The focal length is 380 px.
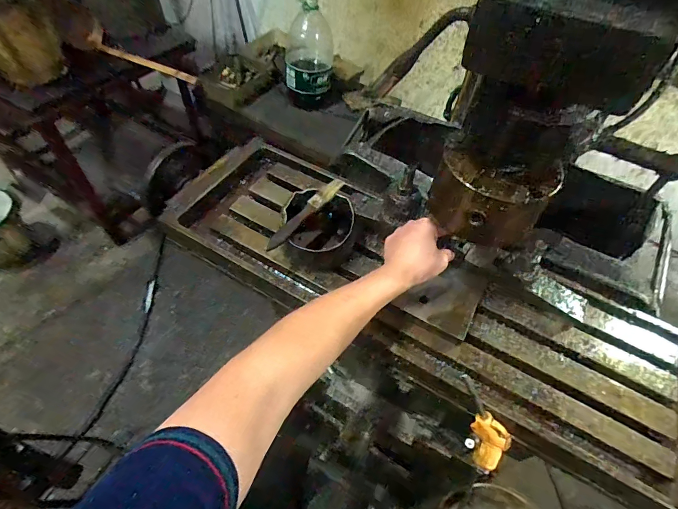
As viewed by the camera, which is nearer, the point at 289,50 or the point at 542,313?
the point at 542,313

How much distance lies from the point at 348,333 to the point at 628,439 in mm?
357

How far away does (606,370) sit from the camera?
0.485 metres

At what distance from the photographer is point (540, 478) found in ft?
3.786

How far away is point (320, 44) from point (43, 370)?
1394 mm

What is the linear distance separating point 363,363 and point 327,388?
2.77 inches

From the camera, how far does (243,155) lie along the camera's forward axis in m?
0.679

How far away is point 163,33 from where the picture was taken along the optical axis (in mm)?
1717

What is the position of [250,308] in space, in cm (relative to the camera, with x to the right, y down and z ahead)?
(-13.8, 8.4, 59.1)

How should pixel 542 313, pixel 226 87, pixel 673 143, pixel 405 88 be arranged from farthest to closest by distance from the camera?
1. pixel 405 88
2. pixel 226 87
3. pixel 673 143
4. pixel 542 313

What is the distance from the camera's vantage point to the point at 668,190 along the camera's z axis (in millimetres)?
1410

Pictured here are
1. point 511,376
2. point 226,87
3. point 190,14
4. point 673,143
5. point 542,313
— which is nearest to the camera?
point 511,376

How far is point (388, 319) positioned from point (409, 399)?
0.131 metres

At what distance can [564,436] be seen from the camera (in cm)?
44.6

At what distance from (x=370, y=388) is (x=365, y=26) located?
154.5 centimetres

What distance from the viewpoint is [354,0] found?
1618 mm

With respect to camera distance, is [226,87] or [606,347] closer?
[606,347]

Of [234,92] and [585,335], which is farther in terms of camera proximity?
[234,92]

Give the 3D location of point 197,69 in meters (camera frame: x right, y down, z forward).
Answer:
(-0.683, -0.891, 1.835)

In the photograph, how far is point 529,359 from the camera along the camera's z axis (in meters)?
0.484

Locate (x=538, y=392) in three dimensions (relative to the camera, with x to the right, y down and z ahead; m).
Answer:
(0.238, 0.165, 0.454)

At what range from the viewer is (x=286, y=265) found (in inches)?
21.62

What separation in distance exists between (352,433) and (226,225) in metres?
0.377
